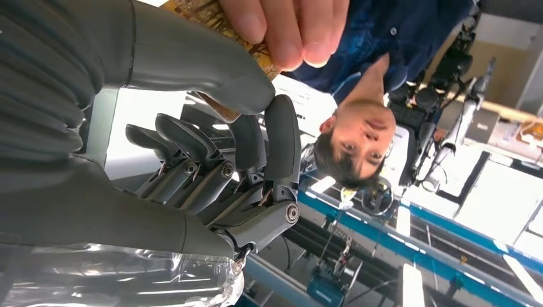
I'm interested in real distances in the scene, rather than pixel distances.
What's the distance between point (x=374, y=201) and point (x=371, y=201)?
18 millimetres
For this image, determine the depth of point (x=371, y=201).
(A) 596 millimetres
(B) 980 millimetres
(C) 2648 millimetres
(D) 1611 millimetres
(D)
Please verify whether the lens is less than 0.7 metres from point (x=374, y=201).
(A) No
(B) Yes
(A)
